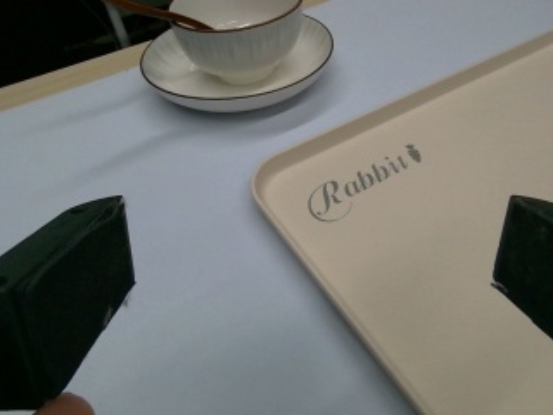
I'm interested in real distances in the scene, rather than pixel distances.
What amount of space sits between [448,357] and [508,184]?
137 mm

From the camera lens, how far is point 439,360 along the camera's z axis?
7.17 inches

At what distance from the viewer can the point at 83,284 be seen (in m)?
0.07

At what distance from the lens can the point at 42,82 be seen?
450 mm

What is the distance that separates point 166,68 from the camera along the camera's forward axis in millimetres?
371

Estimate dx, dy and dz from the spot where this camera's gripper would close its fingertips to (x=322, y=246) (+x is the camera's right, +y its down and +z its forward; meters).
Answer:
(0.015, 0.022, 0.120)

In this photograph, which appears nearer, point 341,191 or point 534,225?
point 534,225

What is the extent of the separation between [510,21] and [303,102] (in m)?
0.28

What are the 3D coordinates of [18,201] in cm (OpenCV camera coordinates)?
(-19.3, -0.5, 28.3)

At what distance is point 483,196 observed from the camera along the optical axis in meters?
0.25

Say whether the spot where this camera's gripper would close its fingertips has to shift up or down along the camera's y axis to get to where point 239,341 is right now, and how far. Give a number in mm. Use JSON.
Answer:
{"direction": "down", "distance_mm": 69}

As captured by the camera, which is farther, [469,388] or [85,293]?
[469,388]

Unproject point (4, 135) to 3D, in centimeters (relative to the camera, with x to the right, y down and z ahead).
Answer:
(-24.6, -6.5, 34.4)

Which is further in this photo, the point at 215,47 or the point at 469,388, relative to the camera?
the point at 215,47

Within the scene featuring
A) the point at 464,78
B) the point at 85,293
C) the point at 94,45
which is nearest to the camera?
the point at 85,293

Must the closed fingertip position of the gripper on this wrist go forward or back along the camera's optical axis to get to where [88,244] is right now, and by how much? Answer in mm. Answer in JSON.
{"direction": "back", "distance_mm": 36}

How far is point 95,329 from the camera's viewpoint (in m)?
0.08

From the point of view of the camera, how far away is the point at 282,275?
0.728 feet

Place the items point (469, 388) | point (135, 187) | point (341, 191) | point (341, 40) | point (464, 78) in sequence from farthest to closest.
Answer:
point (341, 40)
point (464, 78)
point (135, 187)
point (341, 191)
point (469, 388)

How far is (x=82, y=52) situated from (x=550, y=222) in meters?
2.15

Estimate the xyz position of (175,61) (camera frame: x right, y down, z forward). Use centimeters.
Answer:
(-10.1, -14.7, 37.9)

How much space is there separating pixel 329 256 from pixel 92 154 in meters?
0.22

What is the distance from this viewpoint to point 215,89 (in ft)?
1.16

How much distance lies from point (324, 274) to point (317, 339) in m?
0.04

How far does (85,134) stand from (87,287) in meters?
0.30

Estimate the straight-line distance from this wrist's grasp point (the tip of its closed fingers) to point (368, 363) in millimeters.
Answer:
110

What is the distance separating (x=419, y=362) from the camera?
0.18m
